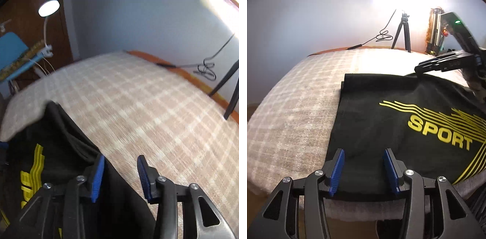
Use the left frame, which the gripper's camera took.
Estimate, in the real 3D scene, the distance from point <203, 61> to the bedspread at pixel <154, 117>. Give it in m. around 0.288 metres
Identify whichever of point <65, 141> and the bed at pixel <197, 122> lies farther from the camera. the bed at pixel <197, 122>
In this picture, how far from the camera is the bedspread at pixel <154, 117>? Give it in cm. around 20.7 centimetres
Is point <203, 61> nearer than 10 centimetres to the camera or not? no
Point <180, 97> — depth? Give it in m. around 0.241 metres
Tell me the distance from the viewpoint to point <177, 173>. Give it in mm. around 132 millimetres
